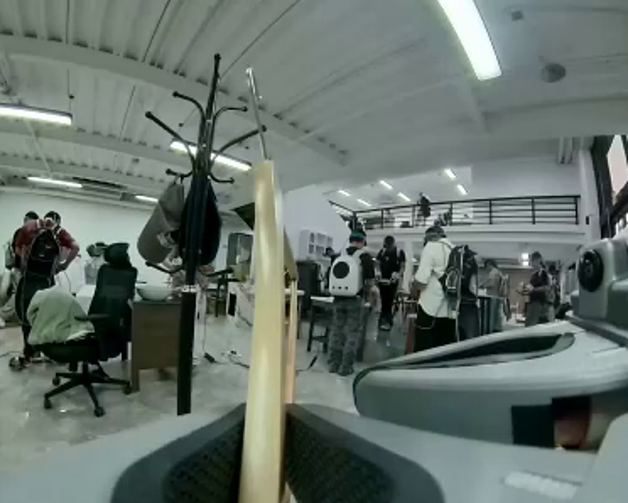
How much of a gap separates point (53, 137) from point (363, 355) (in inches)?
220.53

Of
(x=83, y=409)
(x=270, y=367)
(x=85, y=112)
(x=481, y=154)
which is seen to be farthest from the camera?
(x=481, y=154)

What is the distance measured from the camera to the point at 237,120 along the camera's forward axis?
303.9 cm

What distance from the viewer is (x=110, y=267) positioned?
1.68 metres

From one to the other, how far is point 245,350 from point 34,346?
2.49 m

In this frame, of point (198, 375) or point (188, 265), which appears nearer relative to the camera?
point (188, 265)

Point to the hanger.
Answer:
(265, 360)

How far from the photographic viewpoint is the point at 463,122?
2710mm

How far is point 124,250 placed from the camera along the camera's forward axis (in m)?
1.66

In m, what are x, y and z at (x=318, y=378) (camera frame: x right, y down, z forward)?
(0.079, 1.397, 2.608)

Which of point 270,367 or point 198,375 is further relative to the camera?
point 198,375

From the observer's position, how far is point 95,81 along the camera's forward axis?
189.9 cm

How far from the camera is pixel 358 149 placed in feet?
12.36

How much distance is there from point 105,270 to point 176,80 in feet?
6.50

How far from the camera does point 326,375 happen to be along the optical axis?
8.974 ft

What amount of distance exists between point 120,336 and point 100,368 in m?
0.41

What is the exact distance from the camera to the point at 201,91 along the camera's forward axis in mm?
2297

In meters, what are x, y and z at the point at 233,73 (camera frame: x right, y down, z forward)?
(-0.730, -1.813, 2.241)
